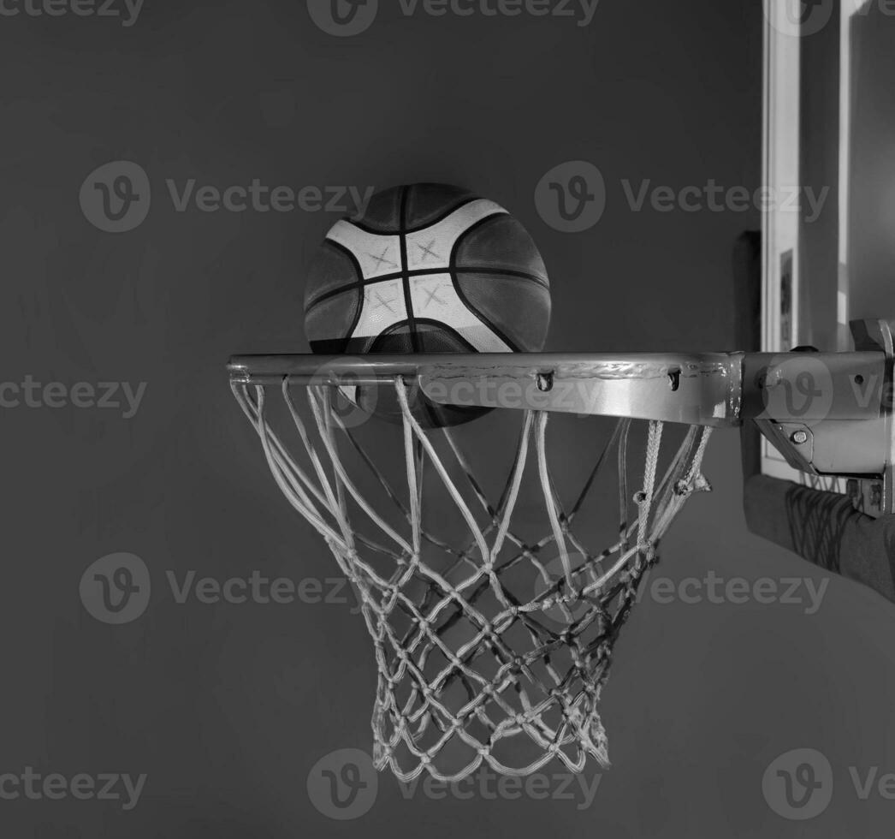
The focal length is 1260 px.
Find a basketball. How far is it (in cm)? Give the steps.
Location: (426, 288)
Endpoints: (306, 314), (542, 262)
Size in pixels = √((542 - 306)² + (314 - 262)²) = 242 px
Real size ≈ 23.5 cm
Depth = focal length · real size / size in pixels = 1260 · 23.5 / 242 = 122.4 cm
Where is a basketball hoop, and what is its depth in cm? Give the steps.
Location: (488, 578)
Endpoints: (416, 355), (566, 767)
Size in pixels = √((566 - 416)² + (767 - 355)²) = 438 px
Real size ≈ 42.1 cm
Depth = focal length · real size / size in pixels = 1260 · 42.1 / 438 = 121.1 cm
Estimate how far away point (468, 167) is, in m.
1.486
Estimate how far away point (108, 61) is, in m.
1.497
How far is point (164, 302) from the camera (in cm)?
150.4
